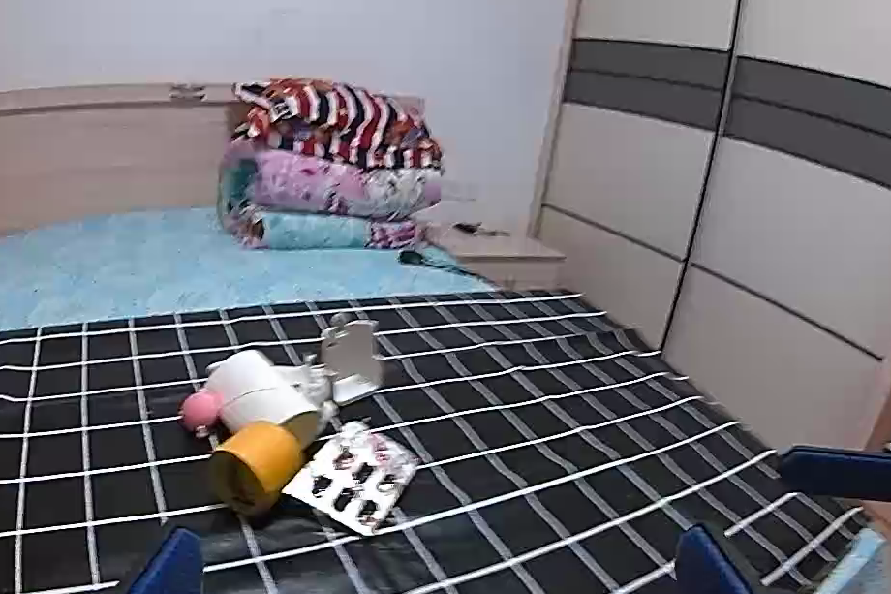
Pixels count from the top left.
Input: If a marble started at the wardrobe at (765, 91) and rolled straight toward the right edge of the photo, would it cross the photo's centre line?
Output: no
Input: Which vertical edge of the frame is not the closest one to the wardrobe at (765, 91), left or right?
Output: left
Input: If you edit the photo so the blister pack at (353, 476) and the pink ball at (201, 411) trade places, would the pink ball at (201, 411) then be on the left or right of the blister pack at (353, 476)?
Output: right
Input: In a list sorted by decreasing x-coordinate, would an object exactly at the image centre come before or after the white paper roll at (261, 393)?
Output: before
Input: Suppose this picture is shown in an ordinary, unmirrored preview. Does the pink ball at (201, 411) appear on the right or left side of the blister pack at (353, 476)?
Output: left
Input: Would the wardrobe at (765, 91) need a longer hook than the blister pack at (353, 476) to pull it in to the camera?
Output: yes
